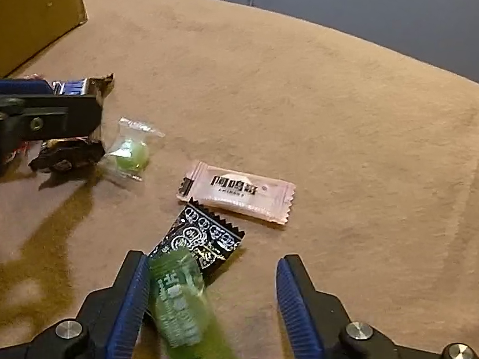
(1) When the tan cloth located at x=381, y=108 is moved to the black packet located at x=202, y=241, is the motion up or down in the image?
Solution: down
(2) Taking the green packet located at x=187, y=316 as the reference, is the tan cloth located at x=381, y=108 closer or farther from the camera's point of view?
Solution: farther
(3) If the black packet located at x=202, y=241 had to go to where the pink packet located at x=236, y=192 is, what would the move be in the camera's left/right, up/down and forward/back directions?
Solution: right: 1.5cm, up: 1.8cm and forward: 1.6cm
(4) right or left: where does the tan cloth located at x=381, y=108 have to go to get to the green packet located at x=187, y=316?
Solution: left
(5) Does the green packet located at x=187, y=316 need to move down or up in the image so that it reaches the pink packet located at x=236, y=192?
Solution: up
